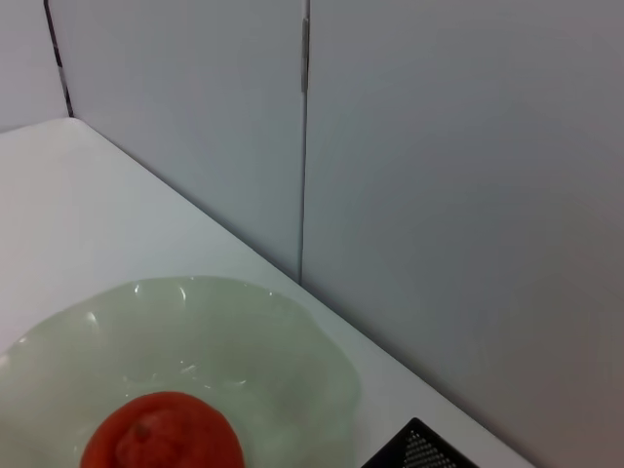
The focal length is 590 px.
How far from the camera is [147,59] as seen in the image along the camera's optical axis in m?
0.535

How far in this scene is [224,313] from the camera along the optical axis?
0.402 meters

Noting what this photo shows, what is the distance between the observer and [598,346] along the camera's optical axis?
310mm

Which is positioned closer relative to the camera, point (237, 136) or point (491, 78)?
point (491, 78)

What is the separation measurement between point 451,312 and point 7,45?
550mm

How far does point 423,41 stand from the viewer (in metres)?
0.315

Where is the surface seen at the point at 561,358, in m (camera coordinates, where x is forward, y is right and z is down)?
(0.331, 0.135, 0.068)

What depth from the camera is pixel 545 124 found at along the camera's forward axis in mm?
283

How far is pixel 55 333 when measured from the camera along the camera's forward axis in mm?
369

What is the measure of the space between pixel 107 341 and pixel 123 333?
0.011 m

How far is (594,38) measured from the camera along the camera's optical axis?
25.2 cm

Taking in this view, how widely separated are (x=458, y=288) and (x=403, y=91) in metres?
0.125

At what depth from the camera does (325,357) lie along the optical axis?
36.8 cm

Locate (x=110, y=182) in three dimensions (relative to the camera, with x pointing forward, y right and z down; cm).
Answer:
(60.0, -21.0, -5.3)

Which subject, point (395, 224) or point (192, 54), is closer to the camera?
point (395, 224)

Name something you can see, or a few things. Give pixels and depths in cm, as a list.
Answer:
- fruit plate (293,335): 38.3 cm

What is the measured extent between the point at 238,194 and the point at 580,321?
11.89 inches

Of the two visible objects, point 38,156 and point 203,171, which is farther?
point 38,156
